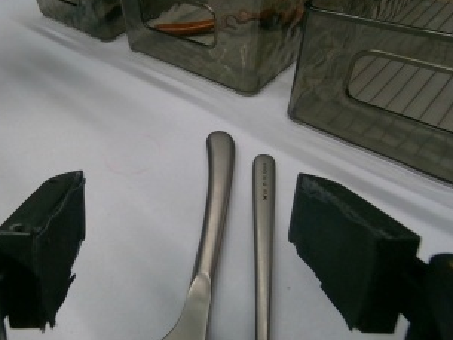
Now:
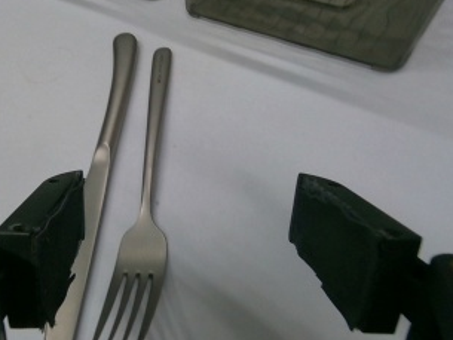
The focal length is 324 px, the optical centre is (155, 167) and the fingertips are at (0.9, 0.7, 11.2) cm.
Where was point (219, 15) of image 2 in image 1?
[324, 125]
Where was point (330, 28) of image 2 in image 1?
out of view
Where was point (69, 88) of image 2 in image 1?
[156, 187]
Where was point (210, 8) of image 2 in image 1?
[314, 115]
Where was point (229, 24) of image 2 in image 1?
[339, 137]
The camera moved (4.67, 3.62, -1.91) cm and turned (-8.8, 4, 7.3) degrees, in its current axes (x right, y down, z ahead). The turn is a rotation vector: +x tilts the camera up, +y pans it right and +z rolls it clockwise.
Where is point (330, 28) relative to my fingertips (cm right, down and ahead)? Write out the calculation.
Same point in image 1: out of view, so can't triangulate
Estimated depth ≈ 18.8 cm
Right of the camera = (x - centre x) · depth / focal length = (330 - 155) · 18.8 / 324 = 10.2 cm
Down from the camera = (y - centre y) · depth / focal length = (28 - 167) · 18.8 / 324 = -8.1 cm
Offset = (right, down, depth) - fingertips = (10.2, -8.1, 18.8) - (0.9, 0.7, 11.2) = (9.3, -8.8, 7.6) cm
Between the fingers? no
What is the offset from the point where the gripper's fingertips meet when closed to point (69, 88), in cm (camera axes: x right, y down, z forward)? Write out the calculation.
Same point in image 1: (156, 187)
Lens distortion: small
Without the rotation = (156, 187) rotated by (8.8, -4, -7.3) degrees = (133, 138)
Disparity in x = 133 - 69 = 64 px
Pixels from centre = 133 - 155 = -22 px
Depth = (focal length · move right - pixels from centre · move ahead) / disparity = (324 · 4.67 - (-22) · (-1.91)) / 64 = (1513.08 - 42.02) / 64 = 1471.06 / 64 = 23.0 cm
Right of the camera = (x - centre x) · depth / focal length = (69 - 155) · 23.0 / 324 = -6.1 cm
Down from the camera = (y - centre y) · depth / focal length = (88 - 167) · 23.0 / 324 = -5.6 cm
Offset = (right, down, depth) - fingertips = (-6.1, -5.6, 23.0) - (0.9, 0.7, 11.2) = (-7.0, -6.3, 11.8) cm
Between the fingers? no
